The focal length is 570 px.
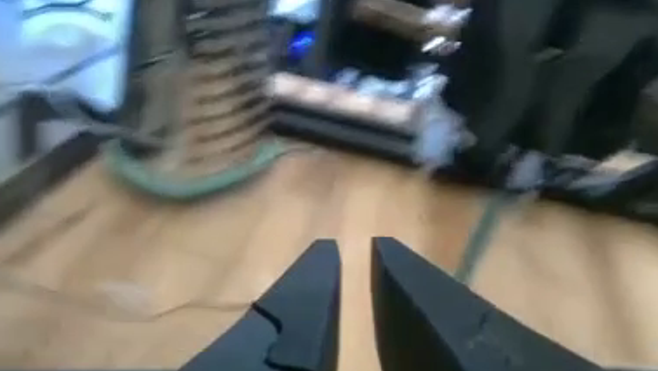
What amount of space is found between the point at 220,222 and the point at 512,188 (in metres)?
0.30

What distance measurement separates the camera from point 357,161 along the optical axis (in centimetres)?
60.0

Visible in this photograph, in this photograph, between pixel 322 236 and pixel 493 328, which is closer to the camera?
pixel 493 328

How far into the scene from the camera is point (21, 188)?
17.50 inches

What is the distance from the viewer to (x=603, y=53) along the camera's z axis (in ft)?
0.66

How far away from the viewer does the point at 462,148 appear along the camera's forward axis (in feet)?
2.00

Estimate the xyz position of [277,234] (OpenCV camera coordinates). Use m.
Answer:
(-0.043, 0.040, 0.468)

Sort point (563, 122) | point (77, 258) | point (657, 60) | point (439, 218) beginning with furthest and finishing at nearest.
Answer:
point (439, 218) > point (77, 258) > point (657, 60) > point (563, 122)

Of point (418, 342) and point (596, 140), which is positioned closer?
point (418, 342)

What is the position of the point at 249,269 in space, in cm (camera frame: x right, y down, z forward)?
(-6.0, 6.2, 42.3)

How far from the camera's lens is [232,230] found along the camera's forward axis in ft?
1.51

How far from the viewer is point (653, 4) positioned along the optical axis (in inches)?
8.71

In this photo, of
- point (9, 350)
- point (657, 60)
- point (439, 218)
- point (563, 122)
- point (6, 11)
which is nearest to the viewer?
point (563, 122)

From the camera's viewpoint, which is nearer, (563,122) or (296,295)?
(296,295)

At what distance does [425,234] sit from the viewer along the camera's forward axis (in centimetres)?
50.2

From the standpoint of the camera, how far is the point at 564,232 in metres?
0.54

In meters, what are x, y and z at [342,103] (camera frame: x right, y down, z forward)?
(0.016, -0.102, 0.704)

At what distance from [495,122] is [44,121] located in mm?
469

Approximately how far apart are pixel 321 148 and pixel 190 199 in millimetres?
173

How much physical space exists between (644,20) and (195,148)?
13.50 inches

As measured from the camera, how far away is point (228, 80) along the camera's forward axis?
457mm

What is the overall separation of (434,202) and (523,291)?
128mm

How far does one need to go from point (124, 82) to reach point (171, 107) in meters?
0.06
